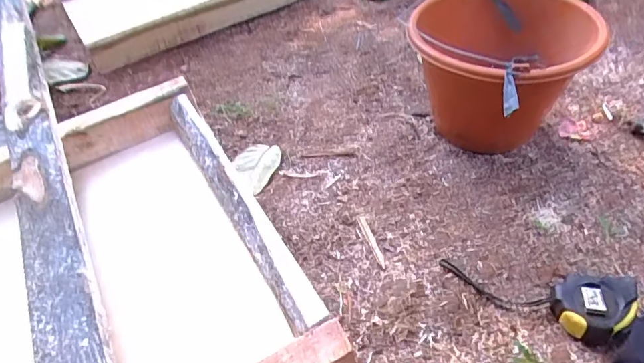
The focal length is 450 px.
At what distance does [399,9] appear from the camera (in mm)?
1051

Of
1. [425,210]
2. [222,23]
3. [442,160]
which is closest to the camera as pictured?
[425,210]

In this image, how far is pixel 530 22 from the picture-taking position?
2.384 feet

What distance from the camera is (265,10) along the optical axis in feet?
3.45

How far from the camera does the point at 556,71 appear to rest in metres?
0.53

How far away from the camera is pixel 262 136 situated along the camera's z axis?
0.75 metres

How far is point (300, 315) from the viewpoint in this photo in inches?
16.51

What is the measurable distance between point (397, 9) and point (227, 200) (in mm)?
729

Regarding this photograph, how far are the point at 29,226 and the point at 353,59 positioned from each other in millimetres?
627

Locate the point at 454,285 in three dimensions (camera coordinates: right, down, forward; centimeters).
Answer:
(15.6, 12.1, 52.8)

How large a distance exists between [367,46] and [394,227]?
1.549 ft

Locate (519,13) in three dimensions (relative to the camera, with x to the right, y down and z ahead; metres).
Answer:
(0.317, -0.270, 0.723)

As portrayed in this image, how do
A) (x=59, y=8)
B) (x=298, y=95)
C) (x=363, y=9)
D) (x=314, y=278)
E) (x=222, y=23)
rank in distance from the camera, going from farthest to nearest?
1. (x=59, y=8)
2. (x=363, y=9)
3. (x=222, y=23)
4. (x=298, y=95)
5. (x=314, y=278)

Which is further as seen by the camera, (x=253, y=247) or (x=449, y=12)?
(x=449, y=12)

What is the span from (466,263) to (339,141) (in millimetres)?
278

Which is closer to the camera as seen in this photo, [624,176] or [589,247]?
[589,247]

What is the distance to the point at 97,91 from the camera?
85.2 centimetres

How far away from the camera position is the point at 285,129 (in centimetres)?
75.6

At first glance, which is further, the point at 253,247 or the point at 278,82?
the point at 278,82

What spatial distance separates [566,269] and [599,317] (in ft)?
0.27

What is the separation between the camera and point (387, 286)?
1.760 ft

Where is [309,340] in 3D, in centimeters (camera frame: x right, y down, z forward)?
(-1.1, 14.3, 40.2)

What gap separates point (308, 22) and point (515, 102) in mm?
612
